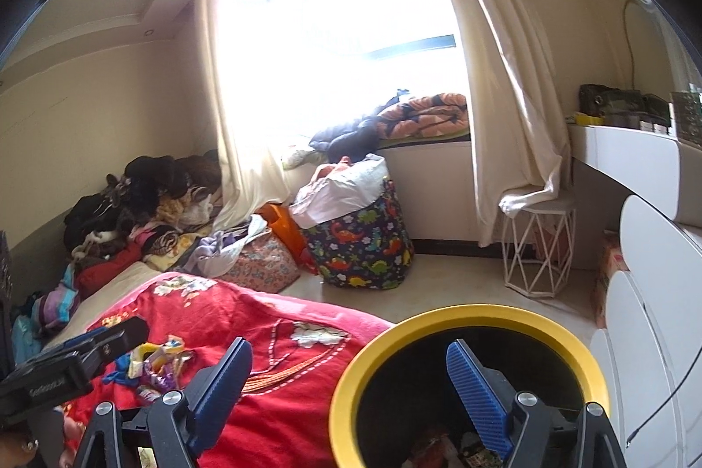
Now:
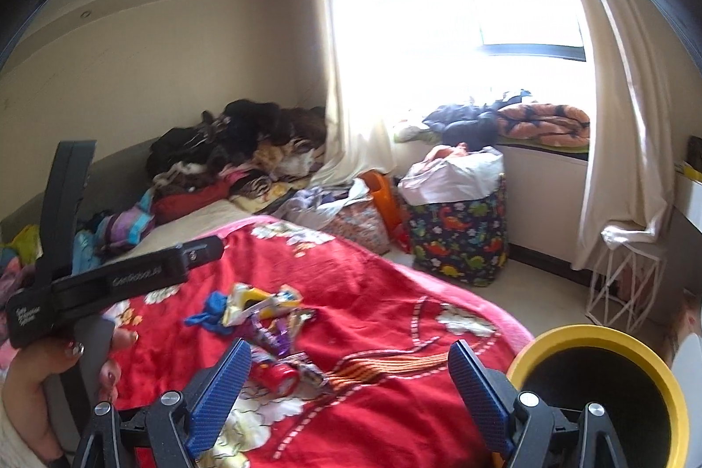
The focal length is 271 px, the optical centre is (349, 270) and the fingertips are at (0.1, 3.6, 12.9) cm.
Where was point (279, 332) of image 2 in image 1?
[165, 374]
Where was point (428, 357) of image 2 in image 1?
[279, 372]
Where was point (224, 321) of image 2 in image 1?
[129, 375]
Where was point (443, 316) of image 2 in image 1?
[296, 333]
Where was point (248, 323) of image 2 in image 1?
[144, 372]
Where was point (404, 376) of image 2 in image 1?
[257, 392]
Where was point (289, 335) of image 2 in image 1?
[173, 376]
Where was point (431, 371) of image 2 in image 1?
[281, 385]
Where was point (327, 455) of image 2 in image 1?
[204, 465]
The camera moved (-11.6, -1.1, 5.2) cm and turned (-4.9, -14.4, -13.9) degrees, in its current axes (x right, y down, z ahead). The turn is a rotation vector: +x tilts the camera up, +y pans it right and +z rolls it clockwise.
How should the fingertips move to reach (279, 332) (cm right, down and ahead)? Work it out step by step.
Same point in image 1: (165, 374)
Lens distortion: too large to triangulate
Depth: about 31.1 cm
Right of the camera: about -8.5 cm
Down from the camera: about 7.4 cm
Offset = (right, down, depth) - fingertips = (-8.5, 7.4, 31.1) - (0.1, 3.6, 12.9) = (-8.6, 3.8, 18.2) cm
Would the fingertips close on that exact spot? no
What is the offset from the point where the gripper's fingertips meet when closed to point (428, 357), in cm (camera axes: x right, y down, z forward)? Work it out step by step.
Same point in image 1: (279, 372)
Lens distortion: too large to triangulate
Depth: about 27.6 cm
Right of the camera: about 8.6 cm
Down from the camera: about 9.5 cm
Offset = (right, down, depth) - fingertips = (8.6, 9.5, 27.6) - (0.1, 3.6, 12.9) = (8.5, 5.9, 14.7) cm
Would the fingertips close on that exact spot? no
